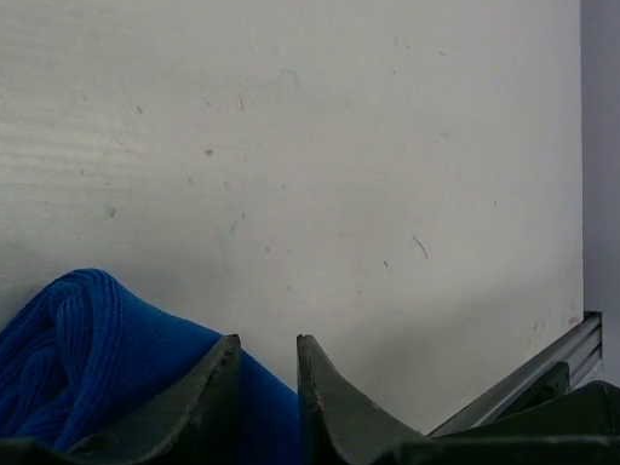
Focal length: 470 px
The blue towel at (89,350) on the left side of the tool?

yep

